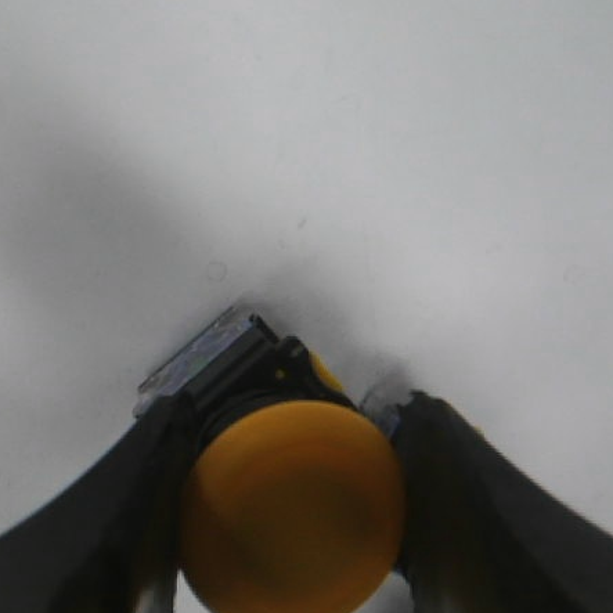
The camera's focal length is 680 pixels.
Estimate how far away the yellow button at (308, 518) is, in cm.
11.3
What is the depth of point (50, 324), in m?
0.168
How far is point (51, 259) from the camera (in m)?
0.165
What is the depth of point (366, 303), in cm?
18.7
